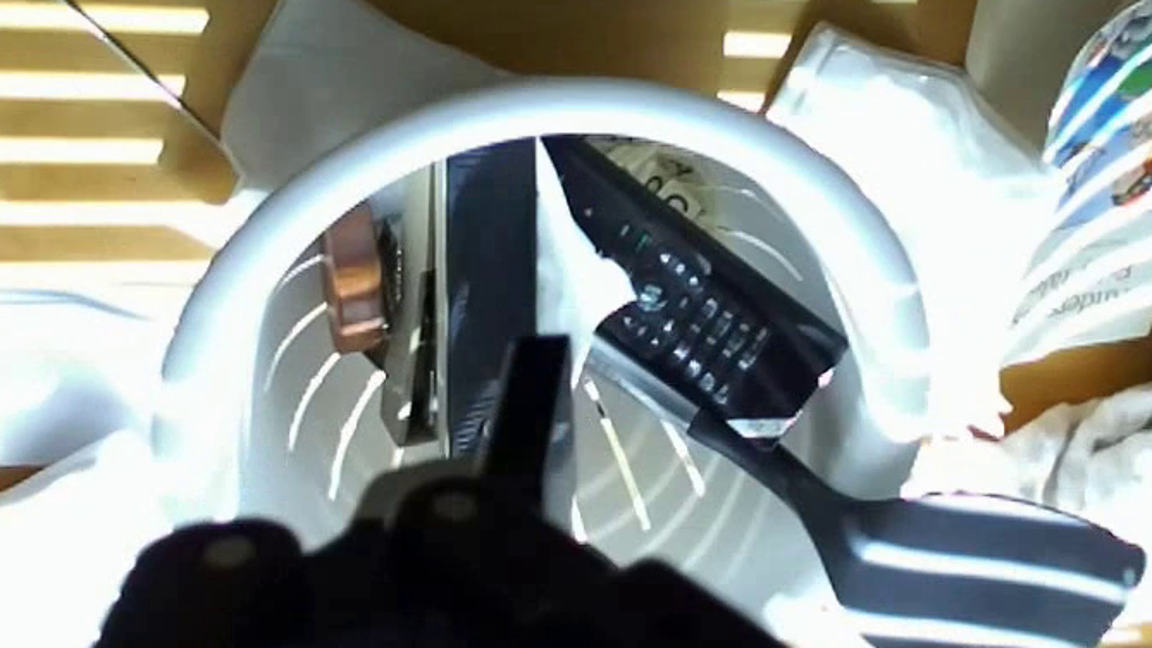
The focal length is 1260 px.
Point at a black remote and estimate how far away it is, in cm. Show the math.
Pixel: (730, 343)
Edges: (616, 348), (705, 232)
Size in pixels = √((705 - 616)² + (348 - 232)²) = 146 px
True size ≈ 5.6 cm
Distance from the camera = focal length · true size / size in pixels = 1260 · 5.6 / 146 = 48.3 cm
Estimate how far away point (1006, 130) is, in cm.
53.7
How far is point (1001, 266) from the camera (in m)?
0.54
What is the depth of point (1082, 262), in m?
0.60
